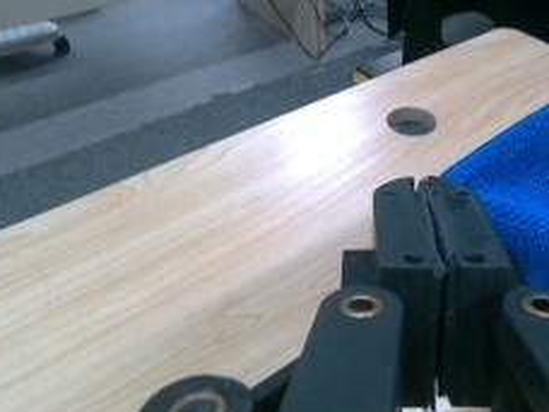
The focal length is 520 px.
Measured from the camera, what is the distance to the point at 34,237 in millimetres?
426

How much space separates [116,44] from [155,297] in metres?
1.730

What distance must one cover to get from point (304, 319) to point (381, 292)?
0.919ft

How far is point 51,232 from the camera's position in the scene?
429 mm

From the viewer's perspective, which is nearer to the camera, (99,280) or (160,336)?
(160,336)

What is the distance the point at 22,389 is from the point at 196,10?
1.970 metres

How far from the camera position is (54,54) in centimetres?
189.1

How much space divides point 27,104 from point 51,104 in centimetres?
7.0

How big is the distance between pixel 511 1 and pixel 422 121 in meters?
1.118

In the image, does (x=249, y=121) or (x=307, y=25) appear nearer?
(x=249, y=121)

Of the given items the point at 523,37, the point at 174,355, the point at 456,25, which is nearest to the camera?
the point at 174,355

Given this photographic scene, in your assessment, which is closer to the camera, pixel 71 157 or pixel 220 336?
pixel 220 336

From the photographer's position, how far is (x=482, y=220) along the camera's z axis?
9.1cm

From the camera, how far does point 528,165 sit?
0.439 ft

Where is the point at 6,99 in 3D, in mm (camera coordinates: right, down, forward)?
(-789, -320, 1704)

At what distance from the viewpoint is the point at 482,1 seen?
1.618 metres

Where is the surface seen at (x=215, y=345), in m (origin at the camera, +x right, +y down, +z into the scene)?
(-0.035, 0.088, 0.341)

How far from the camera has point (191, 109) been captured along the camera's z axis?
1.601m

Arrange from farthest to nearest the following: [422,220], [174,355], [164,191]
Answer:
[164,191]
[174,355]
[422,220]

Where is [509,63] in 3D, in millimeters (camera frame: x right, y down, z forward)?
(272, -165, 564)

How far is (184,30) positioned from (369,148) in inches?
66.01

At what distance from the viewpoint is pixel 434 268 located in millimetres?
80

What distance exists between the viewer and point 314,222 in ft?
1.344
